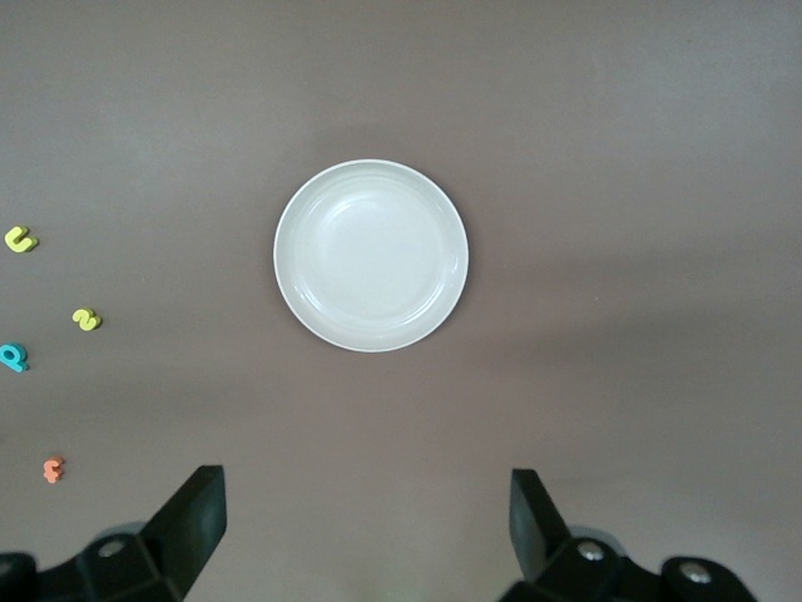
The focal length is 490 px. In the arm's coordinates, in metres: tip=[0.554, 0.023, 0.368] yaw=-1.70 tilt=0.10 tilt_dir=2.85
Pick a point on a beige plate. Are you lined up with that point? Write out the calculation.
Beige plate: at (371, 256)
Spot straight below the gripper: (396, 285)
Error right in the picture ~ -0.025 m
Error up in the picture ~ 0.031 m
Picture right, in the arm's axes = (cos(yaw), sin(yaw)) = (cos(-1.70), sin(-1.70)) = (-0.129, -0.992)
Picture up, in the arm's axes = (-sin(yaw), cos(yaw)) = (0.992, -0.129)
Move = error right * picture right + error up * picture up = -0.025 * (-0.129, -0.992) + 0.031 * (0.992, -0.129) = (0.034, 0.021) m
Goal = tip + move = (0.554, 0.023) + (0.034, 0.021) = (0.588, 0.044) m
Length of the move = sqrt(0.034**2 + 0.021**2) = 0.040 m
Lined up (within 0.02 m)? 0.040 >= 0.02, so no
